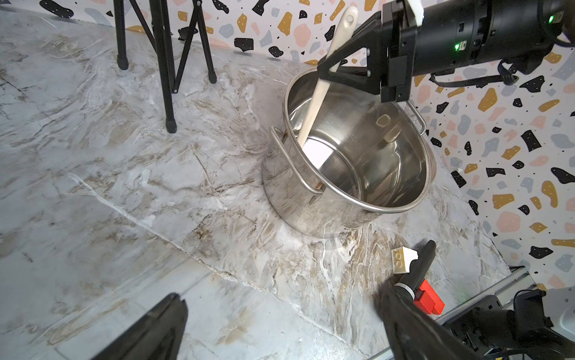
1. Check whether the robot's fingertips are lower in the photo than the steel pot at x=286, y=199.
Yes.
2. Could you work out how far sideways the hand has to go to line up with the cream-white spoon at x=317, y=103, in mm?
48 mm right.
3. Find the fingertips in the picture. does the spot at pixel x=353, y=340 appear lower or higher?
Lower.
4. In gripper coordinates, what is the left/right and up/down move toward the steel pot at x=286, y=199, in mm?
4 mm right, 79 mm down.
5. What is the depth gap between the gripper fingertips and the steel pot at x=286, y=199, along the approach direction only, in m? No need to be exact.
0.23 m.
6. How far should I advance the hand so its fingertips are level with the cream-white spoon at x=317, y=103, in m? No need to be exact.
0.25 m.
